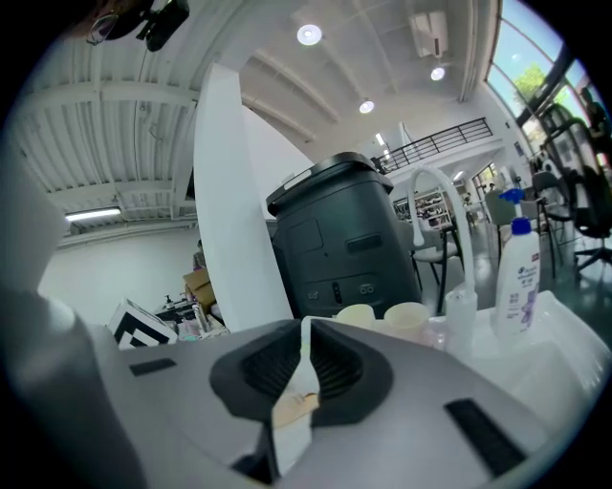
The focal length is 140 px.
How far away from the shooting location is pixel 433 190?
3783 millimetres

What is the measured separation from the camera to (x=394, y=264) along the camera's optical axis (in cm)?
44.2

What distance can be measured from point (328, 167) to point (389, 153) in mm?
5617

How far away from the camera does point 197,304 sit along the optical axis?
630 millimetres

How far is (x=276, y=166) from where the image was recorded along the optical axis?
2.022 meters

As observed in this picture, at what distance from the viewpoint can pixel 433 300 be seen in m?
1.039

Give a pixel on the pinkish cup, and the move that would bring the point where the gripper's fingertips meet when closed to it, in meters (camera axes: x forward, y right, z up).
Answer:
[408,317], offset (0.117, 0.198, -0.081)

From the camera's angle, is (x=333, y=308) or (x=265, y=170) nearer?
(x=333, y=308)

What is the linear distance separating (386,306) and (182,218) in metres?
3.688

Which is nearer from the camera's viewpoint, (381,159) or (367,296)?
(367,296)

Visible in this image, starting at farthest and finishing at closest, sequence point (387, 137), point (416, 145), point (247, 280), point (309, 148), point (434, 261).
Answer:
point (309, 148)
point (387, 137)
point (416, 145)
point (434, 261)
point (247, 280)

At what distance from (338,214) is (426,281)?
5.164ft

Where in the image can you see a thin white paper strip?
[290, 410]

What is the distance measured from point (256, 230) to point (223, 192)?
0.676 ft

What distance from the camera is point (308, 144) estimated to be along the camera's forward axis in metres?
5.255

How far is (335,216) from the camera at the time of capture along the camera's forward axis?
51.4cm

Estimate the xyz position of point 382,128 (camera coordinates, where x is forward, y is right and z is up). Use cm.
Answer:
(386.2, 258.5, 412.5)

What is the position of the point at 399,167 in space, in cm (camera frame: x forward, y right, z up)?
(411.3, 314.3, 272.1)

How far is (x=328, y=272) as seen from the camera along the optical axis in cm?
54.7
